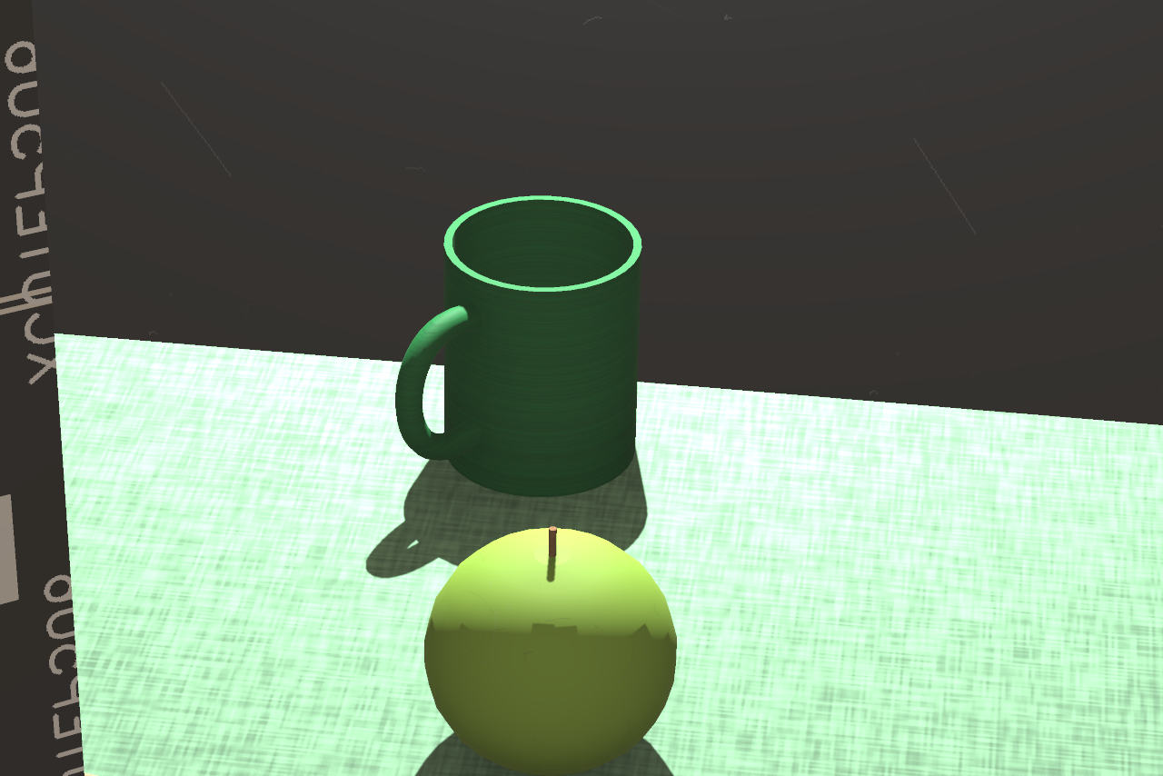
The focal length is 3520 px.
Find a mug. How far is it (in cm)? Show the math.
Position in the image: (532, 348)
Edge pixels: (513, 494), (522, 196)
Apparent size = sqrt((522 - 513)^2 + (494 - 196)^2) = 298 px
Physical size ≈ 11.1 cm
Distance = focal length * physical size / apparent size = 3520 * 11.1 / 298 = 131.1 cm
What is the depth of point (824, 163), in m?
1.475
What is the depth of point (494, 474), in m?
1.296
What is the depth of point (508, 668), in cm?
111.0
